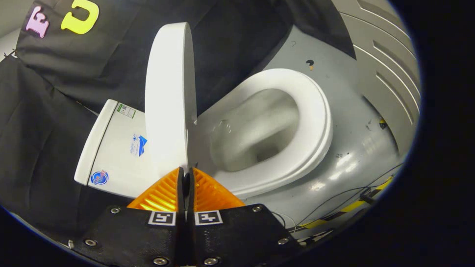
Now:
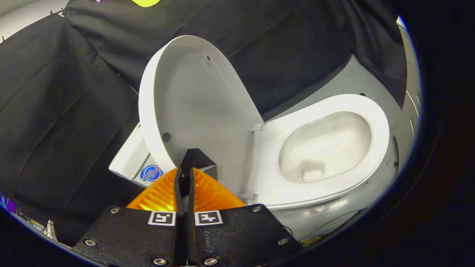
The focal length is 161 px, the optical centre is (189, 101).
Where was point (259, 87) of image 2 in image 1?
[205, 81]
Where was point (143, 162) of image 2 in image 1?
[90, 170]
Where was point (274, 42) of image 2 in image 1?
[204, 36]
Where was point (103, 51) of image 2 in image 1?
[58, 84]
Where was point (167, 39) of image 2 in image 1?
[109, 60]
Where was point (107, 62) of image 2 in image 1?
[64, 93]
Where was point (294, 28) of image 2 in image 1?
[221, 17]
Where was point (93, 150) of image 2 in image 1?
hidden
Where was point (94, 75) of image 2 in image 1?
[57, 107]
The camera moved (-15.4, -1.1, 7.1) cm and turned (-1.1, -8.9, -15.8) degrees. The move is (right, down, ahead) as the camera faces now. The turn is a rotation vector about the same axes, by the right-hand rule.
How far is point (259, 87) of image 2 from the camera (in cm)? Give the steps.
In image 1: (205, 81)
Lens distortion: too large to triangulate
Depth by eye ~ 106.0 cm
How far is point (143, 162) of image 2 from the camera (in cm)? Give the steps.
In image 1: (90, 170)
Lens distortion: too large to triangulate
Depth by eye ~ 29.7 cm
